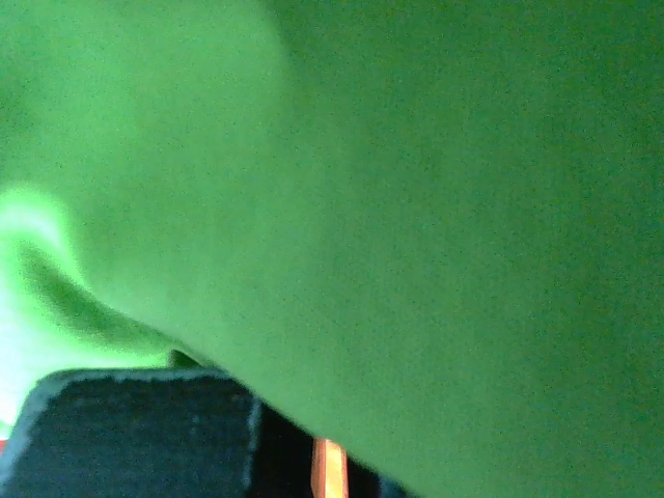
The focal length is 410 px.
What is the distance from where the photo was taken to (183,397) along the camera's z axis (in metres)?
0.032

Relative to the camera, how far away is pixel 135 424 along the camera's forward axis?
31 mm

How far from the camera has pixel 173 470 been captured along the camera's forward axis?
2.9 cm

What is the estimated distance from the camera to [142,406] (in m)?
0.032

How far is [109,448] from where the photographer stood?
0.098 feet

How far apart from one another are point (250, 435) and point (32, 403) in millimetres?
18

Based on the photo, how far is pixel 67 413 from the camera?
32mm

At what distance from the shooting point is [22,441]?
3.0 cm

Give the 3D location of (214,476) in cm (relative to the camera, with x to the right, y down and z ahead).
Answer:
(-0.9, 1.6, 2.9)

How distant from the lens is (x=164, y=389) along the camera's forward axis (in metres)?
0.033

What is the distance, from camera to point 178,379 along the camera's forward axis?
34mm

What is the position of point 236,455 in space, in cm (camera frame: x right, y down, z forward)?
(-0.8, 1.5, 3.0)

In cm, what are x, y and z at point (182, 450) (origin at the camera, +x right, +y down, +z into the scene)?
(-1.1, 1.5, 3.0)
